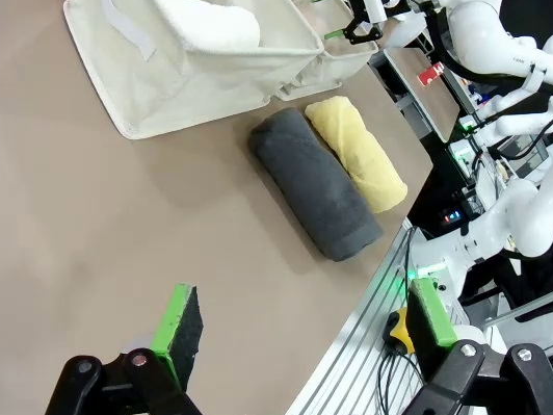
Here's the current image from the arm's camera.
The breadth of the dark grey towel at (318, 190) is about three inches.
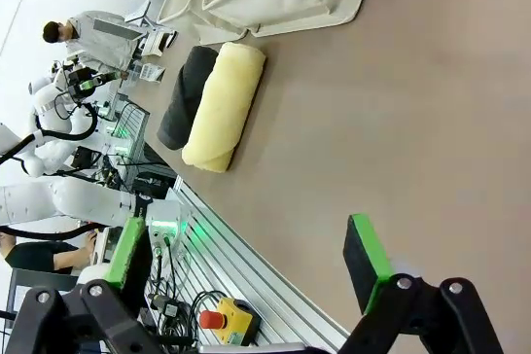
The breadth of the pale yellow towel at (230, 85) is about three inches.
